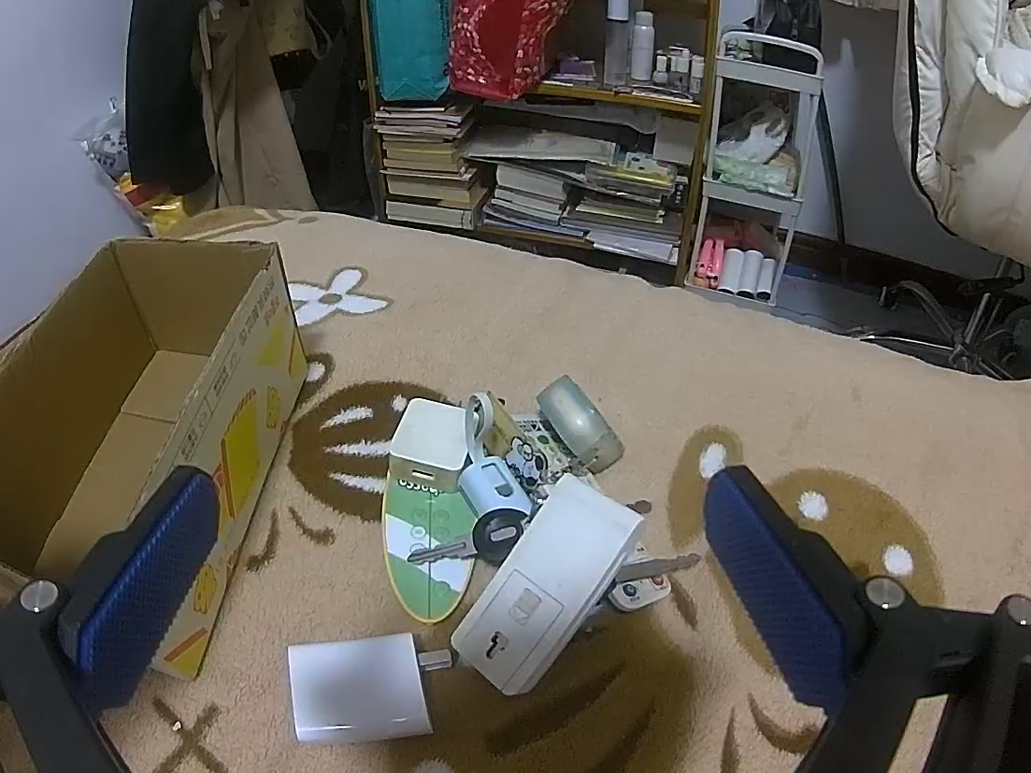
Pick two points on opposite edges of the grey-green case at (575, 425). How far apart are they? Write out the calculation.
Actual size: about 6.4 cm
Endpoints: (546, 386), (608, 468)
Size in pixels = sqrt((608 - 546)^2 + (468 - 386)^2) = 103 px
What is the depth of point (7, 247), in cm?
99.6
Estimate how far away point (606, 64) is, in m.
1.037
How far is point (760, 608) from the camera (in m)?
0.076
